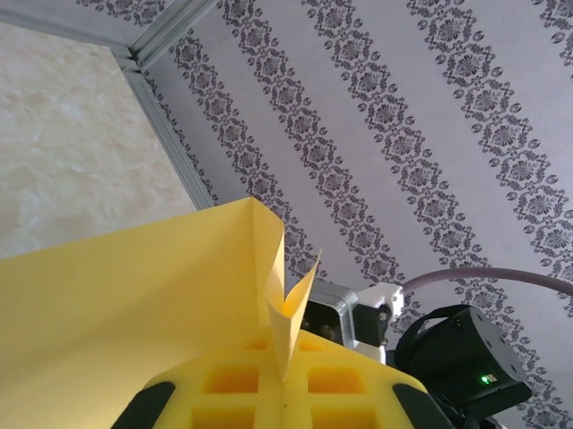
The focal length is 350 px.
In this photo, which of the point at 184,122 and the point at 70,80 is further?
the point at 184,122

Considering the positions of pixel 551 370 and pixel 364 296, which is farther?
pixel 551 370

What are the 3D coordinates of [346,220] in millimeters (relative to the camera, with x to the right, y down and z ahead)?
(118, 5, 639)

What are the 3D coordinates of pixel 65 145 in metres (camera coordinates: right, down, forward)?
(-0.274, -0.092, 0.445)

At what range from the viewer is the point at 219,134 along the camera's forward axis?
0.68 meters

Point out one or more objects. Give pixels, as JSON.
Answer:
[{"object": "plane", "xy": [135, 305]}]

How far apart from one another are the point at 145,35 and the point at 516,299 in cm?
80.0

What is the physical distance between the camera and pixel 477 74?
1.675ft

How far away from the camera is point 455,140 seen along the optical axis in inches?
21.41

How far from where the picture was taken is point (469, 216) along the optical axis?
22.29 inches

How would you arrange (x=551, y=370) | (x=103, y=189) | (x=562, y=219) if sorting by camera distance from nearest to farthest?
(x=103, y=189), (x=562, y=219), (x=551, y=370)

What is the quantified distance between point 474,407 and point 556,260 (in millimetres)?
427

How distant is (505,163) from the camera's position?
0.53m

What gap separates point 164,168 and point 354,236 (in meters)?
0.35

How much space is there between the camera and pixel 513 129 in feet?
1.68

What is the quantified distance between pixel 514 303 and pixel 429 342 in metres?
0.45

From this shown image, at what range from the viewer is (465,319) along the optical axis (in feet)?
0.75

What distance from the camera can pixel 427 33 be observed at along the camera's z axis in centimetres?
51.9
